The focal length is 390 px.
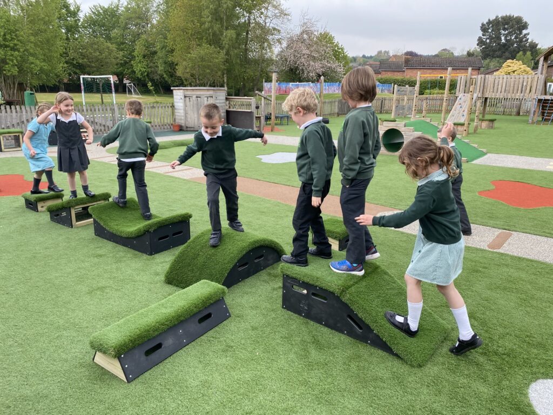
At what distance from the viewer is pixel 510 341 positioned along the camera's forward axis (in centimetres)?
323

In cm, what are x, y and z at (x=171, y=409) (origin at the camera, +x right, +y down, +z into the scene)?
(-68, 131, 249)

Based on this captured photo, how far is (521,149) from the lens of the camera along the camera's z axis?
14328 millimetres

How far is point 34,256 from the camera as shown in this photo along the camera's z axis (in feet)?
16.0

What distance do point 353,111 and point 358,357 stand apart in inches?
79.5

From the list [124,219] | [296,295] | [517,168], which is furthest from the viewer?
[517,168]

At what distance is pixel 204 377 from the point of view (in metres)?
2.79

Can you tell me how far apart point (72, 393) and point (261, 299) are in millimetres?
1808

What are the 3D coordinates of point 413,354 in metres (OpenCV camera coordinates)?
(1.05, 1.12, 2.93)

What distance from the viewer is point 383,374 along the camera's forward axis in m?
2.84

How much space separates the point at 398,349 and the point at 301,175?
1729 mm

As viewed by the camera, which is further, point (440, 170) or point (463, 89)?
point (463, 89)

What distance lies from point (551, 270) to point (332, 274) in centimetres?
303

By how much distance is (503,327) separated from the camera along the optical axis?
343 cm

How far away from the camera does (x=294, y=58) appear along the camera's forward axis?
41844 mm

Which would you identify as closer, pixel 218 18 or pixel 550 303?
pixel 550 303

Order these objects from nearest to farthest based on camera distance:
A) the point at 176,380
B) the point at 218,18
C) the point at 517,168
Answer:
the point at 176,380
the point at 517,168
the point at 218,18

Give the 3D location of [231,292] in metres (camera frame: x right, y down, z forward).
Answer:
(-0.48, 0.89, 4.06)

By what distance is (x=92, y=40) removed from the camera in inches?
2013

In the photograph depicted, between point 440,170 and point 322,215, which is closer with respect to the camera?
point 440,170

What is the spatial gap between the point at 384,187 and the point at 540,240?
3658mm

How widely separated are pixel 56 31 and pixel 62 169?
3014 cm

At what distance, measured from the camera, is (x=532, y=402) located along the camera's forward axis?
8.45 feet
